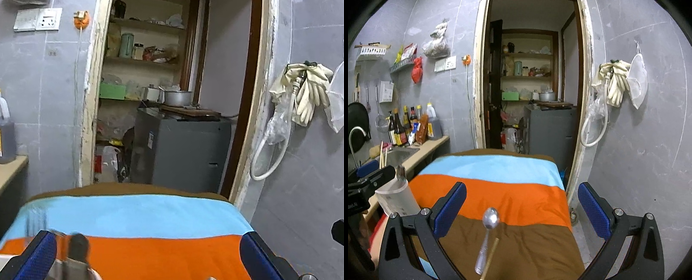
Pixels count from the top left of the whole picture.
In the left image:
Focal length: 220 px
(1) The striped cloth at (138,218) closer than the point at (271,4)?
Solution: Yes.
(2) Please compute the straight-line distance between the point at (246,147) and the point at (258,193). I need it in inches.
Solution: 9.9
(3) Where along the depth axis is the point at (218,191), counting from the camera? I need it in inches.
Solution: 58.8
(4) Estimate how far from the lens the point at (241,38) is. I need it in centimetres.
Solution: 135.4
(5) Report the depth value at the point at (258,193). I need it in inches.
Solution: 41.5
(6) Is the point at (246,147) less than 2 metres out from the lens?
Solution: Yes.
